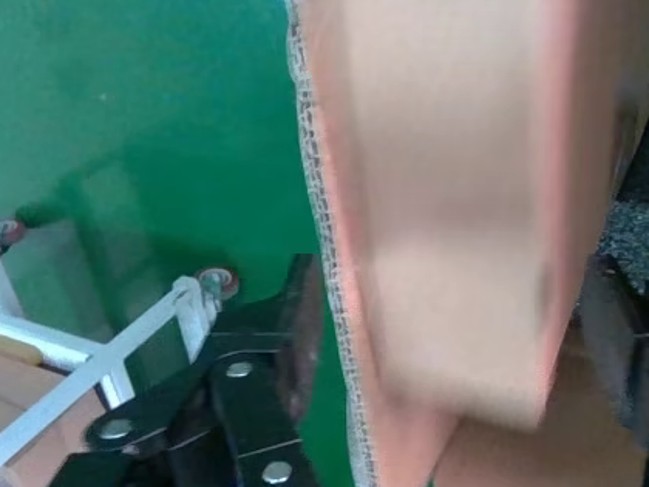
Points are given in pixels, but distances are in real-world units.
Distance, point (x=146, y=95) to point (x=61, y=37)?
about 0.27 meters

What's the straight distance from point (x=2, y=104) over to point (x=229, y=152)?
about 0.79 meters

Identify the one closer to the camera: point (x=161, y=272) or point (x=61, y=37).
point (x=61, y=37)

